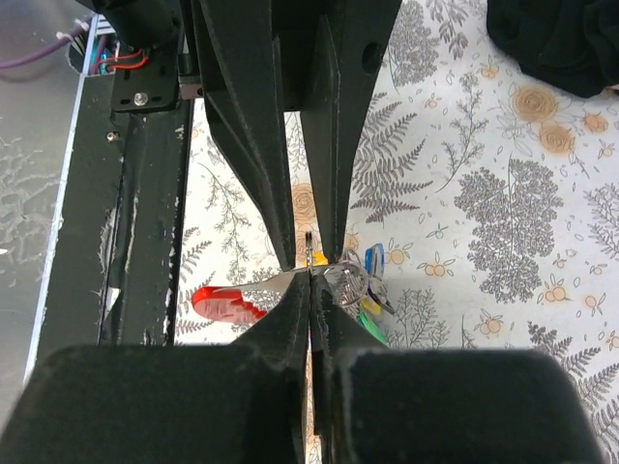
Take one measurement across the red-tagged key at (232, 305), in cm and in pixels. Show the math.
Actual span ≈ 3.1 cm
Edge pixels: (191, 301), (257, 308)
Span in pixels = √((257 − 191)² + (308 − 301)²) = 66 px
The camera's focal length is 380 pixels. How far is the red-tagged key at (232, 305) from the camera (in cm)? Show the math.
Depth = focal length × actual span / span in pixels = 380 × 3.1 / 66 = 17.8 cm
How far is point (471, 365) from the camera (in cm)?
3.3
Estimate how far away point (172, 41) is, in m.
0.406
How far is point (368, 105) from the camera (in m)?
0.133
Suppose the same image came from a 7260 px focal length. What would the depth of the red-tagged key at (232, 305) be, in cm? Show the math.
Depth = focal length × actual span / span in pixels = 7260 × 3.1 / 66 = 341.0 cm
